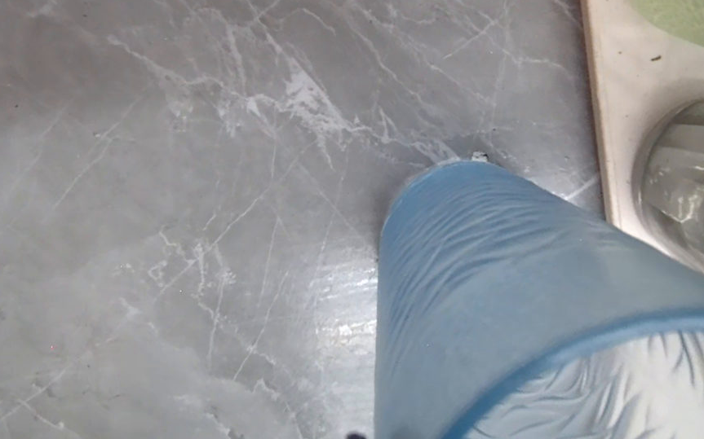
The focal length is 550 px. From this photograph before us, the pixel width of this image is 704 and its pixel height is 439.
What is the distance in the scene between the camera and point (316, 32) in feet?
0.63

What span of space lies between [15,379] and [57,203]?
69mm

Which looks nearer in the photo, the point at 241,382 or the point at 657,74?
the point at 657,74

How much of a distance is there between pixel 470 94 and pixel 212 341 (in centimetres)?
13.4

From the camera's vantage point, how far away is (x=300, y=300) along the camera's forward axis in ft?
0.72

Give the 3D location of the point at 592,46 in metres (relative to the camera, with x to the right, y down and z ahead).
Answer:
(0.084, -0.057, 0.182)

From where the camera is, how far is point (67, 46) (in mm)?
194

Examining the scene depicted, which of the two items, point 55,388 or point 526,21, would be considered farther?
point 55,388

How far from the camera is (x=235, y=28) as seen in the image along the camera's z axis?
19.3cm

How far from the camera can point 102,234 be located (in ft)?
0.70

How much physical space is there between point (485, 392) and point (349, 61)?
0.476 feet

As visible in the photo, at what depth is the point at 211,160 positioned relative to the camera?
205 millimetres

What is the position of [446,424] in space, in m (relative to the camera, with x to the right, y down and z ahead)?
(0.013, 0.025, 0.075)

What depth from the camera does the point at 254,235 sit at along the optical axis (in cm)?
21.3

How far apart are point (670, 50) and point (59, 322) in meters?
0.25

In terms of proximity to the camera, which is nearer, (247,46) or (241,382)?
(247,46)

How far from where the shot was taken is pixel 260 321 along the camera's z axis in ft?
0.73

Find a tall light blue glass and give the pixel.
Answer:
(479, 269)
